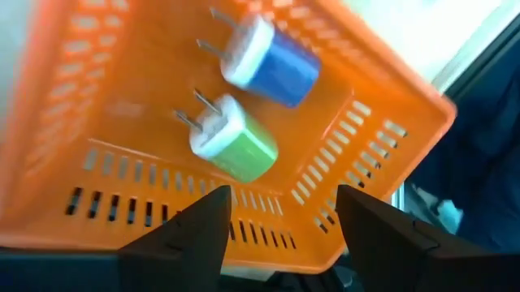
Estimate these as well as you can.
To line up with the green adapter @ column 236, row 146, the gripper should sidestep left.
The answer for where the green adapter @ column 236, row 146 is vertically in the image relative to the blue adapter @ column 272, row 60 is down.
